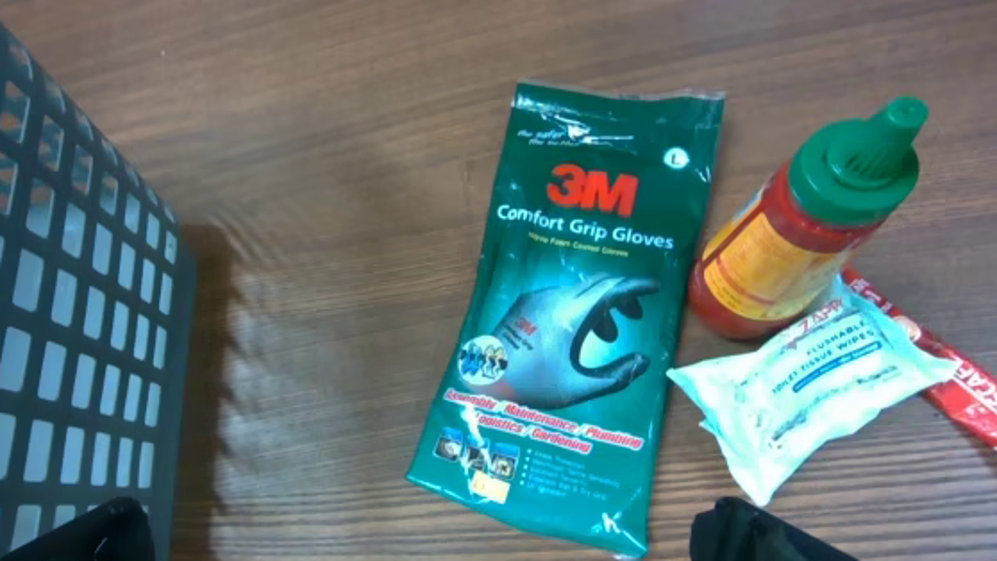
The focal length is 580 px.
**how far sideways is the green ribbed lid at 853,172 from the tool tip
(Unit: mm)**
Right: 160 millimetres.

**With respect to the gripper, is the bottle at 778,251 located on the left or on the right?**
Right.

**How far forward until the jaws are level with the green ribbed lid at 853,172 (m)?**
Roughly 0.151 metres.

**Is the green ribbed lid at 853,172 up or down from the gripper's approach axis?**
Up.

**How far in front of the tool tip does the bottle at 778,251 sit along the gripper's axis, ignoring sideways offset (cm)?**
Roughly 17.7 centimetres.

